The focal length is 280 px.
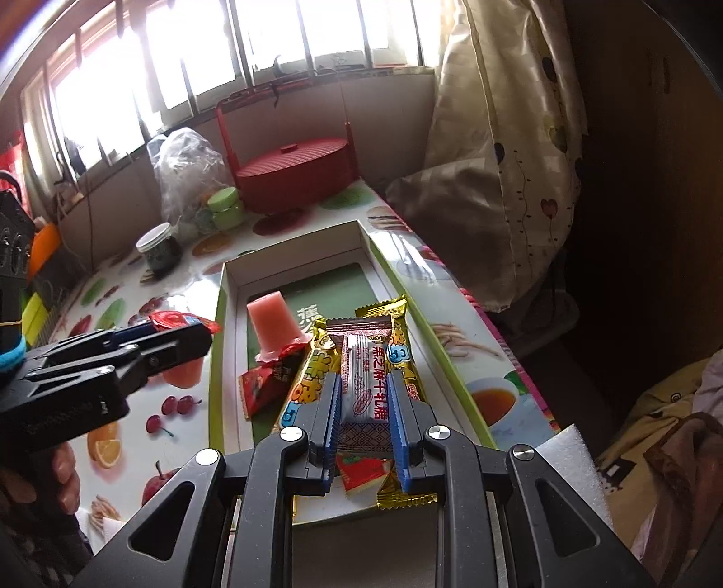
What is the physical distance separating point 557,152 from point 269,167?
20.49 inches

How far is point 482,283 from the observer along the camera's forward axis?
20.94 inches

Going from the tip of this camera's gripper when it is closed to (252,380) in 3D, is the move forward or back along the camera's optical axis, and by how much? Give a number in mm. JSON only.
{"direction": "forward", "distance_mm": 56}

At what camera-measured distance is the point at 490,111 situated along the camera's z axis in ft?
1.285

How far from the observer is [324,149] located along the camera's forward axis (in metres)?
0.407

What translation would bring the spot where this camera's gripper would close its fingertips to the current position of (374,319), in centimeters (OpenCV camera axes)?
(0.6, -3.0, 1.9)

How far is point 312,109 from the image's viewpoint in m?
0.496

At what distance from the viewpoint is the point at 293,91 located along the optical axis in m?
0.460

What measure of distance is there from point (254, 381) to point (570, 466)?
0.703 ft

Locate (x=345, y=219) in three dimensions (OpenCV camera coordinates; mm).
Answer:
(-21, -119, 361)

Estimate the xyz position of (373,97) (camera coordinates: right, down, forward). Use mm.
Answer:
(31, -493, 515)

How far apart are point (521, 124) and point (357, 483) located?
1.972 ft

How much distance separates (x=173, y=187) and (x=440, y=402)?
20.18 inches

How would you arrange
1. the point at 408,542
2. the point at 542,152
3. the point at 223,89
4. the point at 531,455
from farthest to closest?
the point at 223,89 > the point at 542,152 > the point at 408,542 > the point at 531,455

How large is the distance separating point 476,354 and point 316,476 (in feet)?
0.505

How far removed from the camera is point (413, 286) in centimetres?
24.7

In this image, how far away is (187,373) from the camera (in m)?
0.142

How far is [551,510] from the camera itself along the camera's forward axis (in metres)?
0.044

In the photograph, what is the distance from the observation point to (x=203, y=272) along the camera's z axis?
33.3 centimetres

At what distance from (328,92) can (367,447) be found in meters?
0.664

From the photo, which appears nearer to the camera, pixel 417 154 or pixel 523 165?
pixel 523 165

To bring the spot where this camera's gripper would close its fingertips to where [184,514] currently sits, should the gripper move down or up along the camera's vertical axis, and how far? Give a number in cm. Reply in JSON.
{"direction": "down", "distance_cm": 1.8}

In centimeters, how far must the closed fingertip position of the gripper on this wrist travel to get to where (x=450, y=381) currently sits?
5.6

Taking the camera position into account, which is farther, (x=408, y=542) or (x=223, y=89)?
(x=223, y=89)

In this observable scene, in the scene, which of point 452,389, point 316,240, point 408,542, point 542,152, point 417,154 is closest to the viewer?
point 408,542

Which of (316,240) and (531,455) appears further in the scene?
(316,240)

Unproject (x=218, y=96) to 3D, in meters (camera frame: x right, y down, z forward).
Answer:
(-0.327, -0.486, 0.438)
